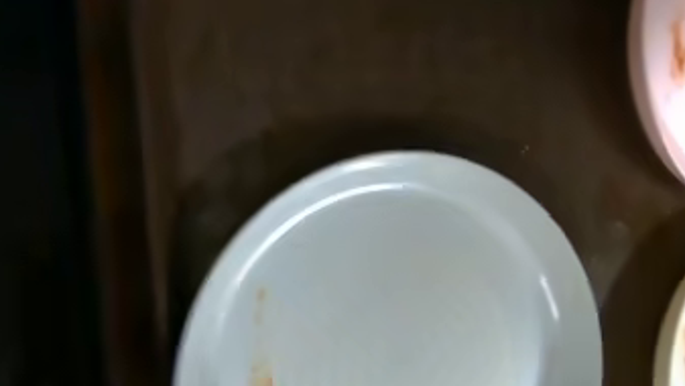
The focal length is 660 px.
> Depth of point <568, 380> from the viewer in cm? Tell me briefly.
Close to 30.7 cm.
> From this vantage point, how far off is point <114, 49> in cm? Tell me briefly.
The depth is 25.4 cm.
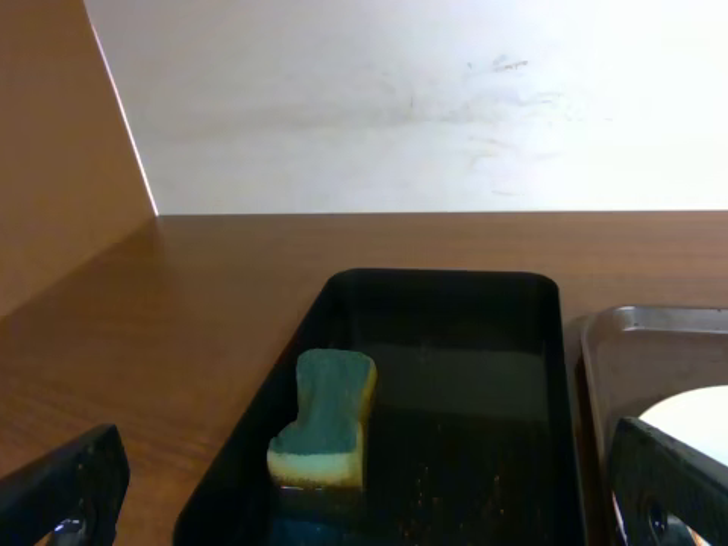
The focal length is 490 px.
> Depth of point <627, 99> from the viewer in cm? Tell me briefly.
Close to 50.5 cm.
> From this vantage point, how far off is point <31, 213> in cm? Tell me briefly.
The depth is 54.9 cm.
